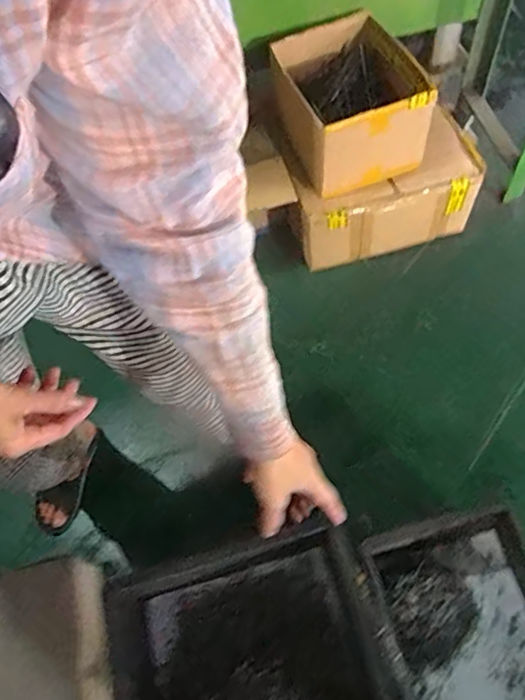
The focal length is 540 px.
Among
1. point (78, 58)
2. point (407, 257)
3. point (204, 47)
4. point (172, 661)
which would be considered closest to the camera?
point (78, 58)

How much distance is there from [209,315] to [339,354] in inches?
36.39

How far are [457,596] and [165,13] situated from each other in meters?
0.92

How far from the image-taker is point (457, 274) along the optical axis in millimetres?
1338

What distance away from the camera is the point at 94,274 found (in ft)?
1.60

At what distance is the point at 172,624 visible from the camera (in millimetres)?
618

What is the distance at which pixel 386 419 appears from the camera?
3.915ft

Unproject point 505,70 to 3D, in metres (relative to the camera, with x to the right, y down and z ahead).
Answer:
(0.771, -0.888, 1.687)

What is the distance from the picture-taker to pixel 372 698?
0.59 m

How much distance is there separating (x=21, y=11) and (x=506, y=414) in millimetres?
1208

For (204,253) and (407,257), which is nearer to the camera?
(204,253)

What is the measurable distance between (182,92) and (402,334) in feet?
3.66

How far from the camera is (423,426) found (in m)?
1.19

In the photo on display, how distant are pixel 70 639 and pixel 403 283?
3.587ft

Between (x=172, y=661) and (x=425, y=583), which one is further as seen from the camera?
(x=425, y=583)

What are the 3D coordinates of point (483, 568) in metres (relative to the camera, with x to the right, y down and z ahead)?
(0.368, 0.364, 0.894)

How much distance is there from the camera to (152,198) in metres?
0.29

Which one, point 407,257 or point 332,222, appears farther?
point 407,257

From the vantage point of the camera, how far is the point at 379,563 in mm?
905

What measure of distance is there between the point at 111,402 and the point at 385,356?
642mm

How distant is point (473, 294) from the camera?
4.315 feet

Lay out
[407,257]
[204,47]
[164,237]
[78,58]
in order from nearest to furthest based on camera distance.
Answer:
1. [78,58]
2. [204,47]
3. [164,237]
4. [407,257]

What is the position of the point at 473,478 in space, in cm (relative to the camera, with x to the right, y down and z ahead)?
(43.8, 26.7, 111.4)
